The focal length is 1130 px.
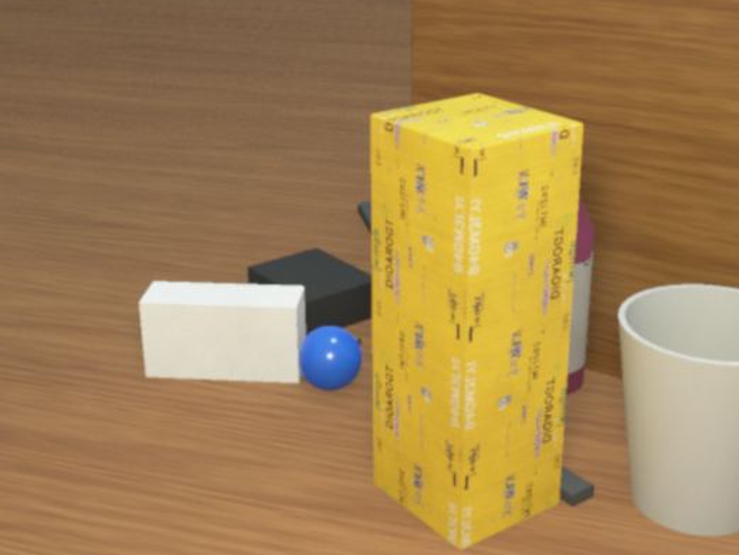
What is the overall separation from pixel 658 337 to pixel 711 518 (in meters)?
0.10

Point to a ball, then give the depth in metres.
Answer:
(329, 358), 0.679 metres

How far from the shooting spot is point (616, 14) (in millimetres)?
636

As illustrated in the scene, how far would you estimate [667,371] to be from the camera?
52.6cm

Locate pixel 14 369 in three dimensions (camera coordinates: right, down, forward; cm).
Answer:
(-23.1, 6.0, 73.0)

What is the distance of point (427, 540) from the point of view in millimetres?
561

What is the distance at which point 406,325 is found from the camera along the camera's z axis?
1.785ft

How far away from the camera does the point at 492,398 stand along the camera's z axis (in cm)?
53.1

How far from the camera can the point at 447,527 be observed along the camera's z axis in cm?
55.7

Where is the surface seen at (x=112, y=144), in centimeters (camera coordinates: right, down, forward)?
(-27.8, -14.5, 121.3)

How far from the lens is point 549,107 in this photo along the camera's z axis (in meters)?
0.68

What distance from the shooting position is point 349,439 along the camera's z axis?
649mm

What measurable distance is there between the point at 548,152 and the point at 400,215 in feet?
0.24

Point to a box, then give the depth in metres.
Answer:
[322,284], 0.781 metres

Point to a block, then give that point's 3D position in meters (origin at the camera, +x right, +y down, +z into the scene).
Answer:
(223,331), at (-0.091, 0.034, 0.702)
